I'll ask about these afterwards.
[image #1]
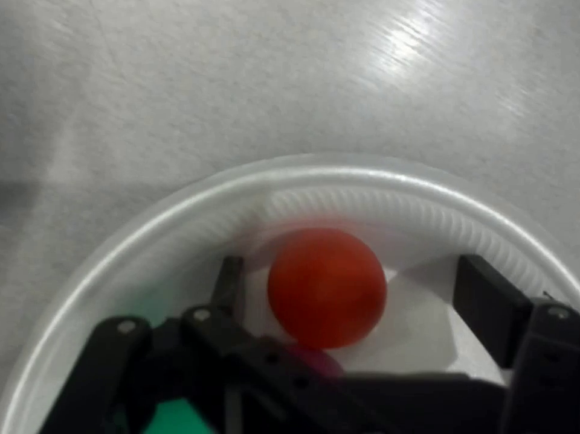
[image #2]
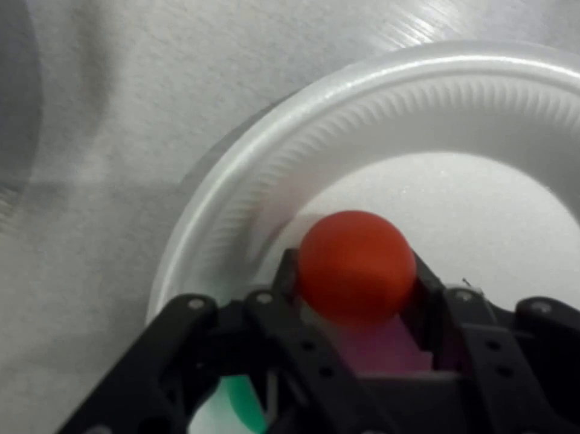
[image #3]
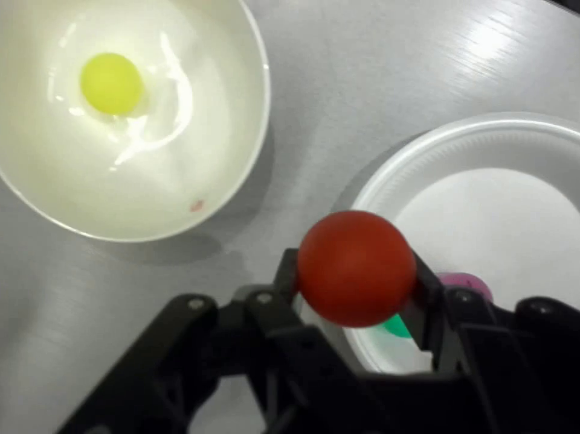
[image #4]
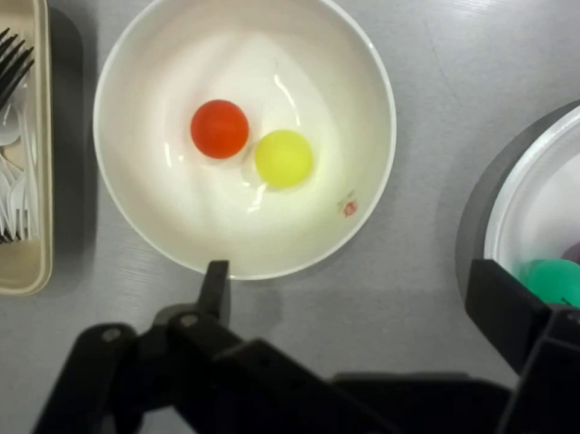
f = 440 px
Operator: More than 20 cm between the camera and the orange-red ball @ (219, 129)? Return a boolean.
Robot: true
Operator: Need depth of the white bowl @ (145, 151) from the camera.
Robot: Looks like 30.0 cm.
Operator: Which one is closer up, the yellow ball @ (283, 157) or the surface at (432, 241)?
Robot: The yellow ball @ (283, 157), it seems.
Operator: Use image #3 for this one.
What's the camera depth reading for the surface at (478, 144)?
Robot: About 31.0 cm from the camera.
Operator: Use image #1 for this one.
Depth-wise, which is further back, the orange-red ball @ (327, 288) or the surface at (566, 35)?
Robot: Looks like the surface at (566, 35).
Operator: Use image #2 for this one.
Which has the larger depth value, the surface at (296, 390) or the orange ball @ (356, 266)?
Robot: the orange ball @ (356, 266)
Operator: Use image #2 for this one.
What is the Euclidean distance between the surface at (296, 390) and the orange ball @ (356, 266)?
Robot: About 6.2 cm, straight-line.
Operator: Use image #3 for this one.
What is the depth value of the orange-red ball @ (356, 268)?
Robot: Maybe 14.2 cm.
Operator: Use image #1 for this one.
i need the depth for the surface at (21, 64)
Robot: I'd estimate 14.4 cm.
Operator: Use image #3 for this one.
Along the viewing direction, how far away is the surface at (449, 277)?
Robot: Roughly 32.7 cm.
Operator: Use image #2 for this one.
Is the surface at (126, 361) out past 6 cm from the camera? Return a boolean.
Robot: true
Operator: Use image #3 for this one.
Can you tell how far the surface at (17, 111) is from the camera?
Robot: About 28.3 cm.
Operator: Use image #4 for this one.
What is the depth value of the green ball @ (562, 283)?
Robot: Depth: 32.0 cm.
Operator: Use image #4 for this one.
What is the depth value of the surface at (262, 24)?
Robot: Looks like 30.0 cm.
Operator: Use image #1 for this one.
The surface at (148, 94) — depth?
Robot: About 15.2 cm.
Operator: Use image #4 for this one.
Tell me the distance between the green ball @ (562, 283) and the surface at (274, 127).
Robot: Straight line: 22.8 cm.
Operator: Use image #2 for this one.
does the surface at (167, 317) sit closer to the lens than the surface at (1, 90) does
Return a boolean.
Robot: true
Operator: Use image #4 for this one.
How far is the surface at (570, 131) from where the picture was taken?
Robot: It's about 30.5 cm away.
